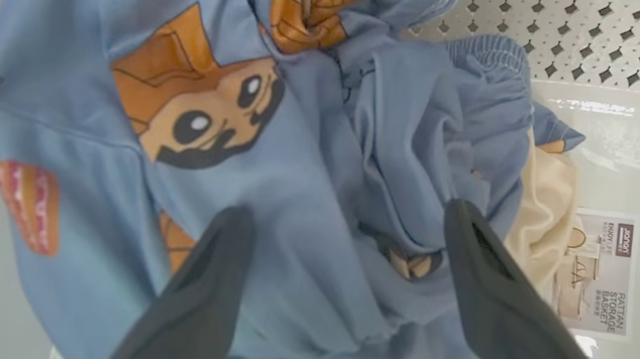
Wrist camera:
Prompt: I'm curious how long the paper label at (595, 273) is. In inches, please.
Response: approximately 2.1in

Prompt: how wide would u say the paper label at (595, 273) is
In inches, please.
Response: approximately 1.2in

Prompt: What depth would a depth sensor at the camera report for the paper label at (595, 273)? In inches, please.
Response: approximately 8.5in

